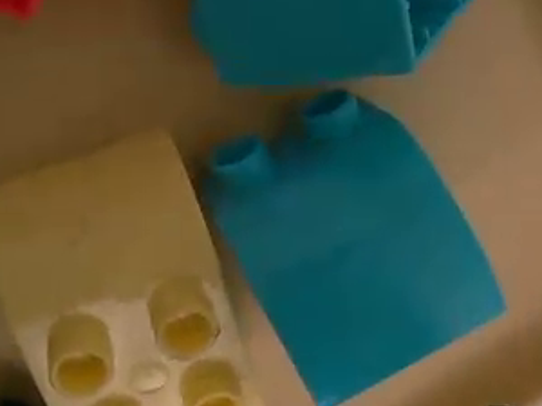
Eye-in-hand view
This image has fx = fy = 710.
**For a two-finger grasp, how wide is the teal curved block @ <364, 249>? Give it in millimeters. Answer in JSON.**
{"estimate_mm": 33}

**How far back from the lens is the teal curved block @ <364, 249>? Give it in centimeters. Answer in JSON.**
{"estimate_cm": 10.2}

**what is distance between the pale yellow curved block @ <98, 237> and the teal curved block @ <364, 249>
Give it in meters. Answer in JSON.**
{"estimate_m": 0.039}

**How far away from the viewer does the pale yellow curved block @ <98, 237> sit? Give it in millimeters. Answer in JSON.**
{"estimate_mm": 103}

